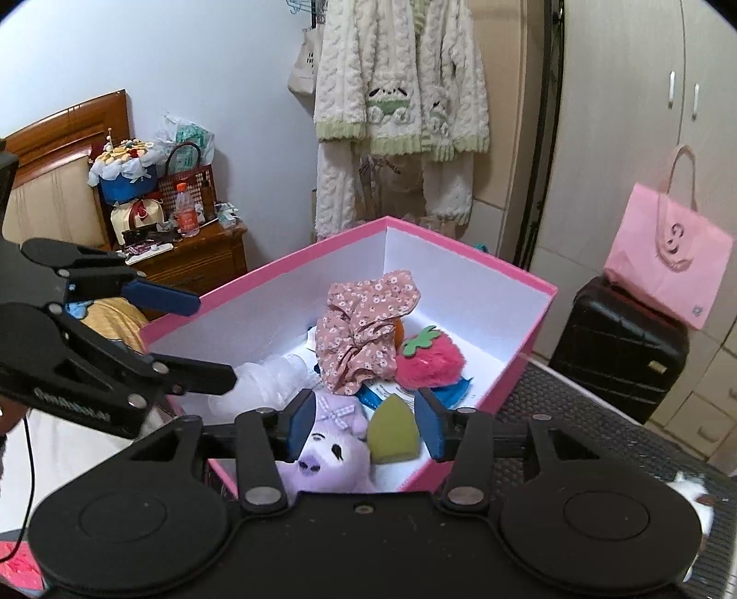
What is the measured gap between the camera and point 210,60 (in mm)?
907

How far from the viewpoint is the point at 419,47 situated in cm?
72.4

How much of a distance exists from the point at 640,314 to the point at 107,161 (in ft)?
5.062

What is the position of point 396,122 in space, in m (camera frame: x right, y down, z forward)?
(0.088, -0.526, 0.803)

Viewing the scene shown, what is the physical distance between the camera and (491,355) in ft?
1.155

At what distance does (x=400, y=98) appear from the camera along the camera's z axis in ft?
2.504

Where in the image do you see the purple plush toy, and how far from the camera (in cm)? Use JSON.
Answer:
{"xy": [325, 461], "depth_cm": 22.1}

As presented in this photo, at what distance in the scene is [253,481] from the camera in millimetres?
60

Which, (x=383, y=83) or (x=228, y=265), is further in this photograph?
(x=228, y=265)

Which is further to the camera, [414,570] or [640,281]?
[640,281]

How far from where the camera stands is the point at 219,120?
1.079 metres

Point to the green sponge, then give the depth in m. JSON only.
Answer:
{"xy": [394, 433], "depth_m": 0.248}

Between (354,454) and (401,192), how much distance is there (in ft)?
4.278

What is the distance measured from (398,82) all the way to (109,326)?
1009mm

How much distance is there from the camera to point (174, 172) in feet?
3.245

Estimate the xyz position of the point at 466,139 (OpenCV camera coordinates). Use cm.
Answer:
(31.2, -55.0, 90.6)

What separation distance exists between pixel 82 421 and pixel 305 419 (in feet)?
0.292

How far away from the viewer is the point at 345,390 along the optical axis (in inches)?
11.28

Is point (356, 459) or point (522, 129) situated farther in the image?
point (522, 129)
